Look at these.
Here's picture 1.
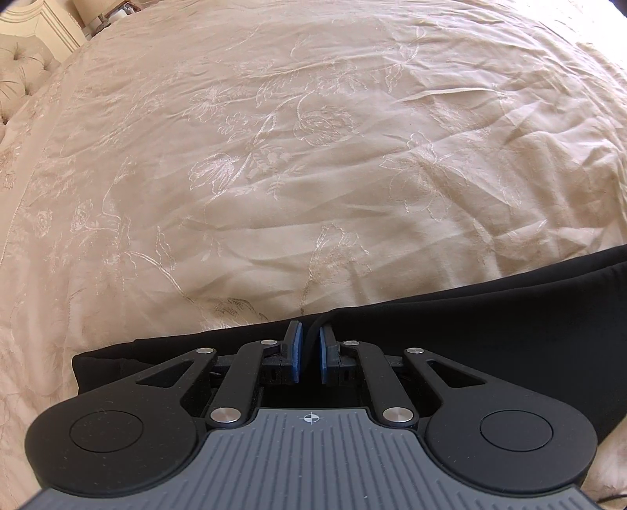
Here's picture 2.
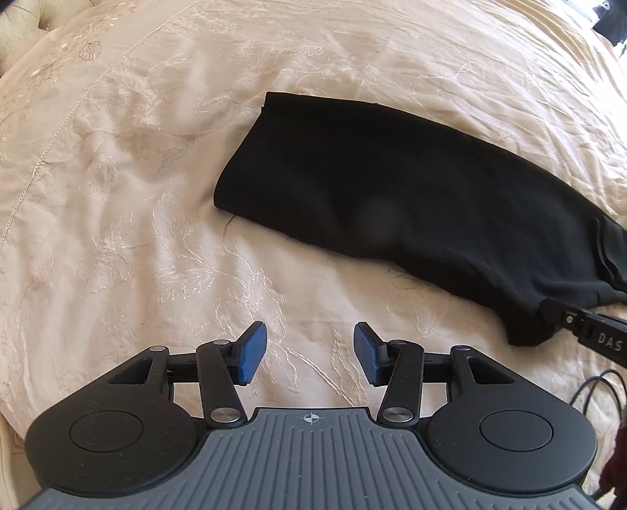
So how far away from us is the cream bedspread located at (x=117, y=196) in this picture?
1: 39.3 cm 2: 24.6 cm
2
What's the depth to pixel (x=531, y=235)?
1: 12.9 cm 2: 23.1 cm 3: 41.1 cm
2
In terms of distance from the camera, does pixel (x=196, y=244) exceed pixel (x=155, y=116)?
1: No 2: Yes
1
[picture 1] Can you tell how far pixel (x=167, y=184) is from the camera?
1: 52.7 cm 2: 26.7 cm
2
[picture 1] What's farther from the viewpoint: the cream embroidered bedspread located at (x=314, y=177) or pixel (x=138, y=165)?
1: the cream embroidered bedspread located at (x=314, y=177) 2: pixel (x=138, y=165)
2
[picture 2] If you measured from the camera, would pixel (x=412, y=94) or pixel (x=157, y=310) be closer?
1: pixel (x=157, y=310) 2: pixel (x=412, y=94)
1
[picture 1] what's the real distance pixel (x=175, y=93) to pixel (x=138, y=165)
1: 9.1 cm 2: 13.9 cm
2
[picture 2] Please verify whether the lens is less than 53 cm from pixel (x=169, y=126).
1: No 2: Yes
2
